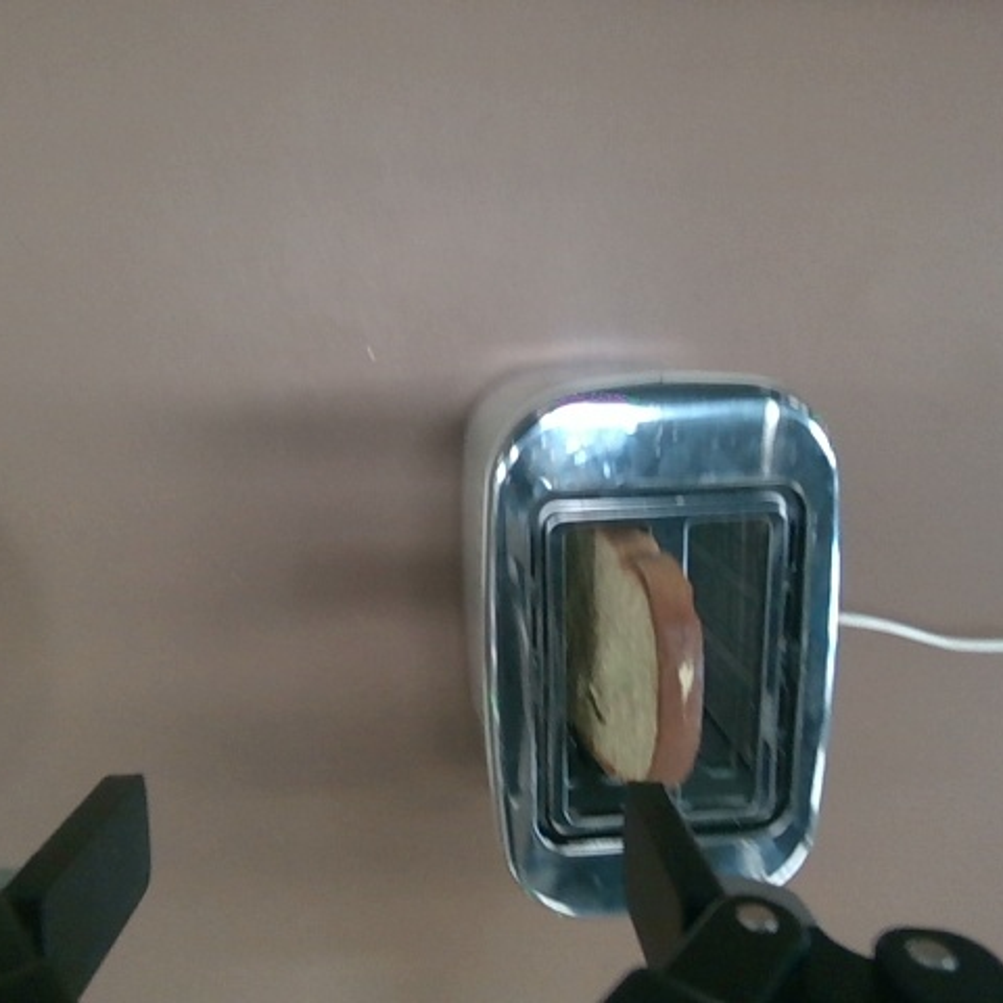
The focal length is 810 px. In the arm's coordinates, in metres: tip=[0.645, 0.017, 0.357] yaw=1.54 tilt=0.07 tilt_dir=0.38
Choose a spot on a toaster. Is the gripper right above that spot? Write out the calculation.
Toaster: at (661, 439)
Going straight down, the gripper lands at: (410, 498)
Gap right in the image ≈ 0.106 m
Gap up in the image ≈ 0.054 m
Image right, in the arm's axes = (cos(yaw), sin(yaw)) = (cos(1.54), sin(1.54)) = (0.031, 1.000)
Image up, in the arm's axes = (-sin(yaw), cos(yaw)) = (-1.000, 0.031)
Move = gap right * image right + gap up * image up = 0.106 * (0.031, 1.000) + 0.054 * (-1.000, 0.031) = (-0.051, 0.108) m
Goal = tip + move = (0.645, 0.017) + (-0.051, 0.108) = (0.594, 0.125) m
Distance to move = sqrt((-0.051)^2 + 0.108^2) = 0.119 m
Lined up (within 0.02 m)? 0.119 >= 0.02, so no
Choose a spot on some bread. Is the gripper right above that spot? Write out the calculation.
Bread: at (632, 659)
Going straight down, the gripper lands at: (410, 498)
Gap right in the image ≈ 0.090 m
Gap up in the image ≈ -0.031 m
Image right, in the arm's axes = (cos(yaw), sin(yaw)) = (cos(1.54), sin(1.54)) = (0.031, 1.000)
Image up, in the arm's axes = (-sin(yaw), cos(yaw)) = (-1.000, 0.031)
Move = gap right * image right + gap up * image up = 0.090 * (0.031, 1.000) + (-0.031) * (-1.000, 0.031) = (0.034, 0.089) m
Goal = tip + move = (0.645, 0.017) + (0.034, 0.089) = (0.679, 0.106) m
Distance to move = sqrt(0.034^2 + 0.089^2) = 0.095 m
Lined up (within 0.02 m)? 0.095 >= 0.02, so no
